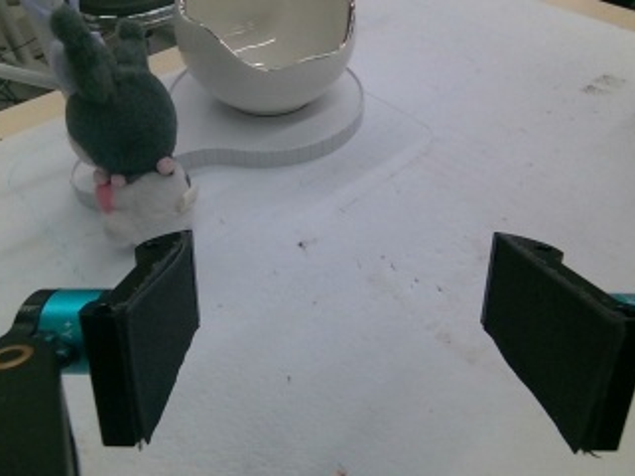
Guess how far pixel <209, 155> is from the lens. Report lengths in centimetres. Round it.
~32 cm.

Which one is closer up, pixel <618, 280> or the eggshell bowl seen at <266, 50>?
Pixel <618, 280>.

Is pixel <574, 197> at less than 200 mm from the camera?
No.

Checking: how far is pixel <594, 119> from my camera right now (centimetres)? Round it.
~38 cm.

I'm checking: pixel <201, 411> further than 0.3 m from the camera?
No.

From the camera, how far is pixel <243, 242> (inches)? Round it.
~11 in.

